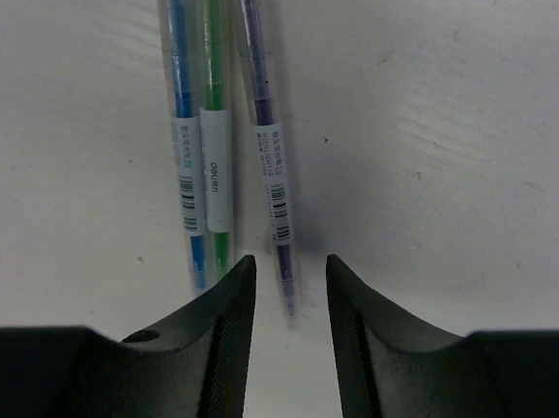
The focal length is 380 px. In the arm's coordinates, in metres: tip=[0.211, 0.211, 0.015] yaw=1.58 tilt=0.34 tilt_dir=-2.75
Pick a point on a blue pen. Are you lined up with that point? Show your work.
Blue pen: at (255, 58)
Where the gripper would land: (292, 251)
Error right in the picture ≈ -0.010 m
Error up in the picture ≈ 0.072 m
Picture right, in the arm's axes = (cos(yaw), sin(yaw)) = (cos(1.58), sin(1.58)) = (-0.009, 1.000)
Picture up, in the arm's axes = (-sin(yaw), cos(yaw)) = (-1.000, -0.009)
Move = error right × picture right + error up × picture up = -0.010 × (-0.009, 1.000) + 0.072 × (-1.000, -0.009) = (-0.072, -0.011) m
Target = tip + move = (0.211, 0.211) + (-0.072, -0.011) = (0.139, 0.200) m
Distance to move = √((-0.072)² + (-0.011)²) = 0.073 m
Lined up (within 0.02 m)? 0.073 ≥ 0.02, so no
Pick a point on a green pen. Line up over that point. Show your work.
Green pen: at (215, 116)
Where the gripper would land: (292, 251)
Error right in the picture ≈ -0.025 m
Error up in the picture ≈ 0.054 m
Picture right, in the arm's axes = (cos(yaw), sin(yaw)) = (cos(1.58), sin(1.58)) = (-0.009, 1.000)
Picture up, in the arm's axes = (-sin(yaw), cos(yaw)) = (-1.000, -0.009)
Move = error right × picture right + error up × picture up = -0.025 × (-0.009, 1.000) + 0.054 × (-1.000, -0.009) = (-0.054, -0.025) m
Target = tip + move = (0.211, 0.211) + (-0.054, -0.025) = (0.157, 0.186) m
Distance to move = √((-0.054)² + (-0.025)²) = 0.060 m
Already lined up (within 0.02 m)? 0.060 ≥ 0.02, so no
